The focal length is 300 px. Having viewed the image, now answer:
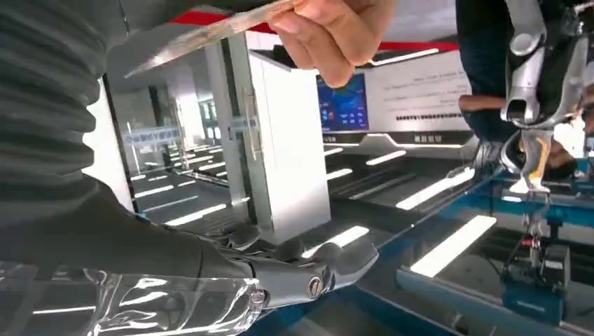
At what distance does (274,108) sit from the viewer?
3.253 metres

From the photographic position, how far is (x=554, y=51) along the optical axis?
1.404 m

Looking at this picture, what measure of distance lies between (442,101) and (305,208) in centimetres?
409.2

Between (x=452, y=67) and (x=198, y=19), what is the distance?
5910 millimetres

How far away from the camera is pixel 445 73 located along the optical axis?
19.149 ft

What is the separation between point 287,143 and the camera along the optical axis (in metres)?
3.344

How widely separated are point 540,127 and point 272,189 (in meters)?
2.291

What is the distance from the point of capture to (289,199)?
3325 millimetres

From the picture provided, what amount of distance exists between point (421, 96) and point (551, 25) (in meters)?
5.001

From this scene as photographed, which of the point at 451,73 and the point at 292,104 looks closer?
the point at 292,104

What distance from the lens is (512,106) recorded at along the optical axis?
1437mm

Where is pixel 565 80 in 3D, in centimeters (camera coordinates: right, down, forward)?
(123.5, -41.3, 138.2)

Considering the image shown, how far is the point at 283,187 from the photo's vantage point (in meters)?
3.280

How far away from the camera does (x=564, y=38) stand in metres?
1.380

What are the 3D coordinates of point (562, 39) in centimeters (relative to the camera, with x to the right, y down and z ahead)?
(121.7, -60.3, 138.2)
